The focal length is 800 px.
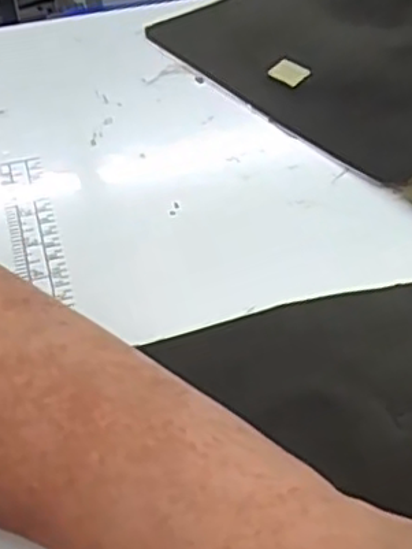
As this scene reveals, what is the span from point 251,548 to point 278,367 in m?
0.114

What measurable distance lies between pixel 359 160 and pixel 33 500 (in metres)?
0.268

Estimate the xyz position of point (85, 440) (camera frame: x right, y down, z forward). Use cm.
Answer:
(-3.5, 4.8, 23.7)

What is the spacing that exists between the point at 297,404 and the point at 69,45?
0.344 m

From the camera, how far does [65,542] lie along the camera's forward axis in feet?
0.794

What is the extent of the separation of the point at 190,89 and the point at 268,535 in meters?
0.345

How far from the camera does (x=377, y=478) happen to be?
11.10 inches

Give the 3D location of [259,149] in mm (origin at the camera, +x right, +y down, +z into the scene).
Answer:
(32, -73, 465)

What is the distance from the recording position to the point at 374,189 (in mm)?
420

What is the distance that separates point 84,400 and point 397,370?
0.137 m

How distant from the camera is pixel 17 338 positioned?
0.834 feet

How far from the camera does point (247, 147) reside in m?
0.466

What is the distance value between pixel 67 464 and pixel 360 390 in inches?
5.00

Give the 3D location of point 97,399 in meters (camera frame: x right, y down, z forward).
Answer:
(-0.032, 0.038, 0.245)

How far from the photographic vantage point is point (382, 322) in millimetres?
341

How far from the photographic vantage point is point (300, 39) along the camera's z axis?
0.515 metres

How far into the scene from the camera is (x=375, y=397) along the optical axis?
1.014 ft

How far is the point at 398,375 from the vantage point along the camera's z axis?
1.040 feet
